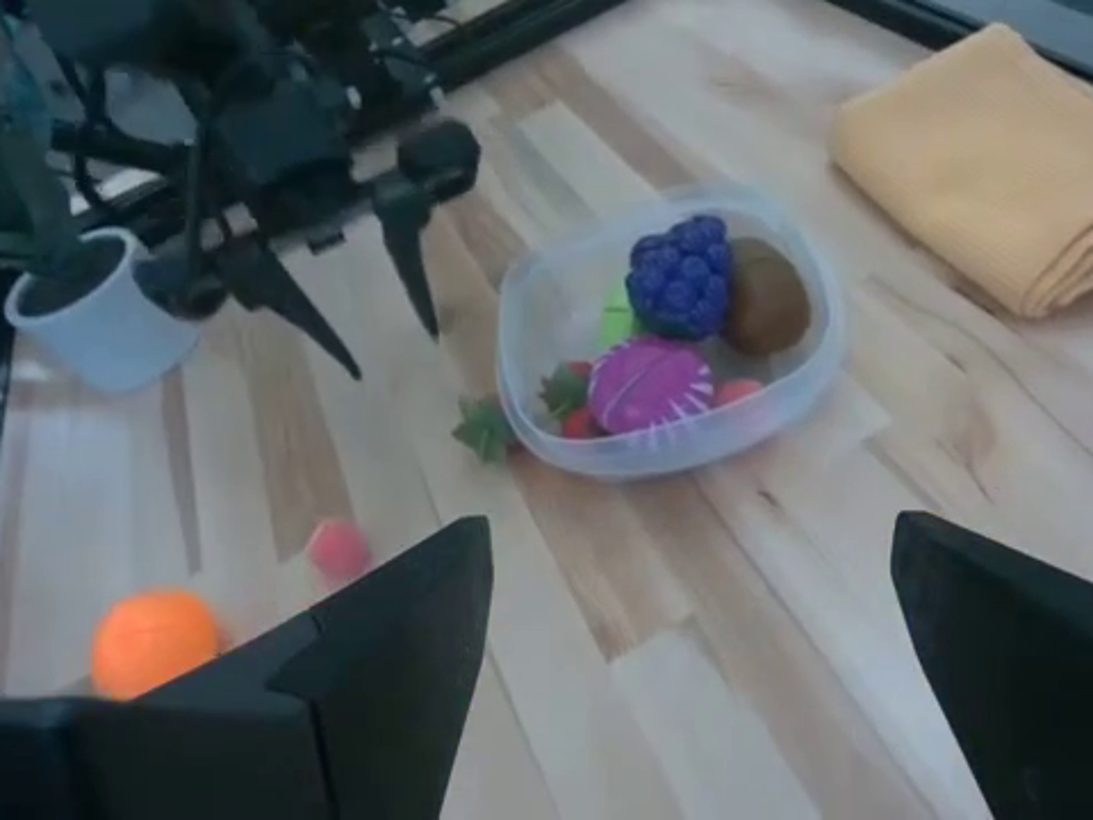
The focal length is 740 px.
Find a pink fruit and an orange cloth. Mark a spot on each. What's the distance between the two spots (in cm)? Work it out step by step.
Pink fruit: pixel (650, 390), depth ≈ 32.7 cm
Orange cloth: pixel (1039, 181), depth ≈ 38.8 cm
Gap in the image plane ≈ 23.6 cm
Depth gap = 38.8 - 32.7 = 6.1 cm
Total distance = sqrt(gap in the image plane^2 + depth gap^2) = sqrt(23.6^2 + 6.1^2) = 24.4 cm
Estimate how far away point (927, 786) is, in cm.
26.5
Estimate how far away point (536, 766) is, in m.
0.303
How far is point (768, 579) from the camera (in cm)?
32.5
